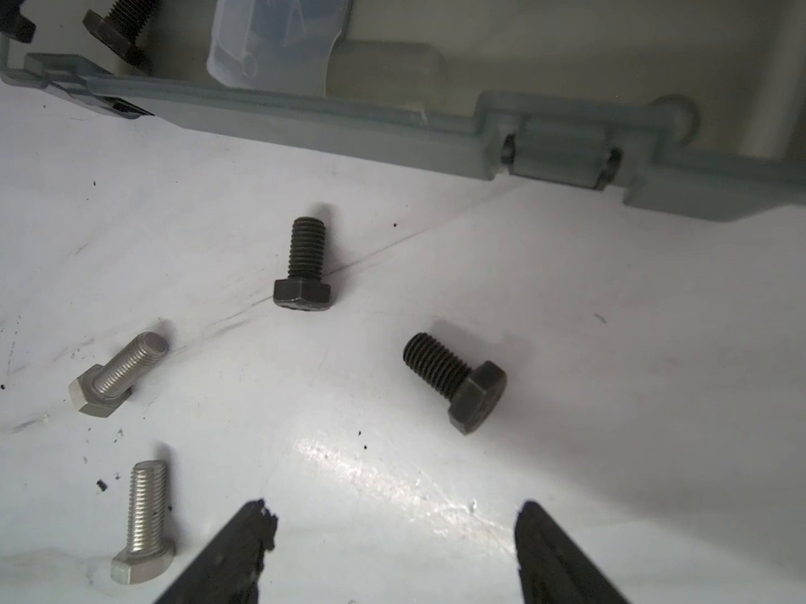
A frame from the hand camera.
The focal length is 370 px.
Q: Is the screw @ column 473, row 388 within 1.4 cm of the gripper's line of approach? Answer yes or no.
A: no
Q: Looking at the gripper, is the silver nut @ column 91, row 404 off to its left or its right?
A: left
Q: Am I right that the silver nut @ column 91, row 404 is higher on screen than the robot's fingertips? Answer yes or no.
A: yes
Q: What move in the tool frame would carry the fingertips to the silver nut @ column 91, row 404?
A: 5.8 in to the left, then 1.4 in down, then 3.4 in forward
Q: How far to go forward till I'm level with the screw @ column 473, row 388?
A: 1.1 in
